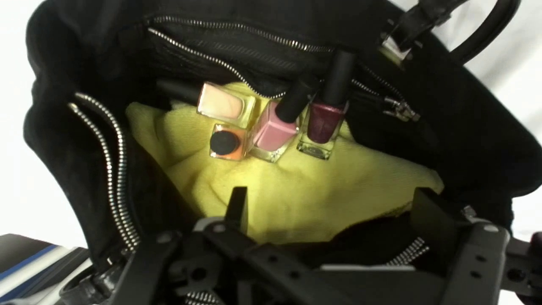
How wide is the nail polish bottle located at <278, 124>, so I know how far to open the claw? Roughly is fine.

3 cm

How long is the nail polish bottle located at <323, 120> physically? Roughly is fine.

8 cm

